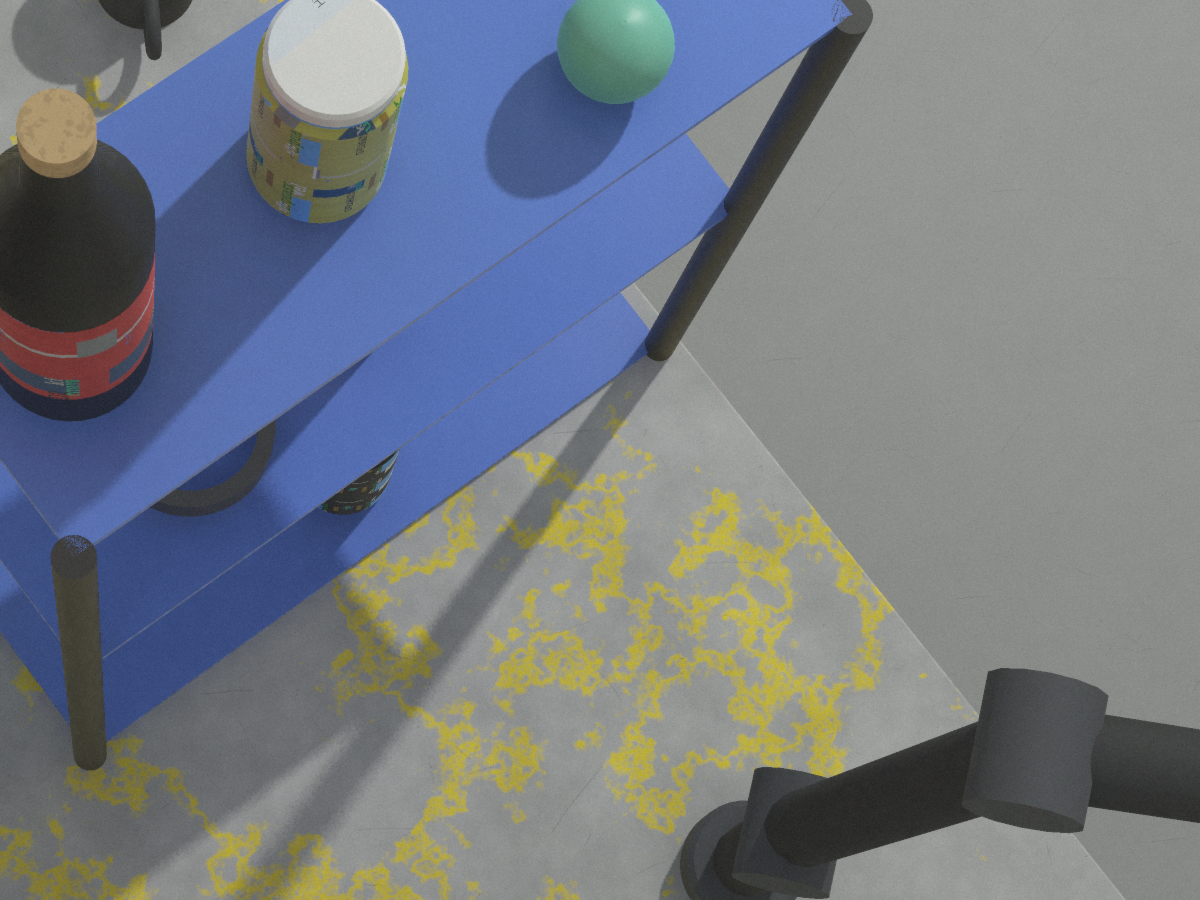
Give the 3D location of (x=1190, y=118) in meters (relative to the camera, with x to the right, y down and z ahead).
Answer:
(0.544, -0.305, 2.952)

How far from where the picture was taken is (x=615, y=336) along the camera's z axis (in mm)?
2172

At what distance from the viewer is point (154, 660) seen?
2.075 meters

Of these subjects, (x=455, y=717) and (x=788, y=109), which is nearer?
(x=788, y=109)

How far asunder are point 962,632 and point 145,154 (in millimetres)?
1415

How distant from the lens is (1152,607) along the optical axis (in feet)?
9.293

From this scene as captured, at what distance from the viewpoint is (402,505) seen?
2.123 m

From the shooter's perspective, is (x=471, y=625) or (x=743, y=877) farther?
(x=471, y=625)

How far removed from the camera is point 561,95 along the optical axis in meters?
1.563

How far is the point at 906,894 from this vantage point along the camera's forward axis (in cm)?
211.4

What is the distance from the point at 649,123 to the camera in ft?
5.138

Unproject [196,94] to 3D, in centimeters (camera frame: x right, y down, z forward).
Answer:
(-19.4, -17.1, 153.7)

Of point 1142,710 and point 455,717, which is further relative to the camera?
point 1142,710

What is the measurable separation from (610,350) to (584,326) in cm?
2.4

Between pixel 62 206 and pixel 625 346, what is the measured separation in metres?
0.944

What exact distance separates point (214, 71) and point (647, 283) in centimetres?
131.8

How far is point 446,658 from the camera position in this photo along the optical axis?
2.109 metres
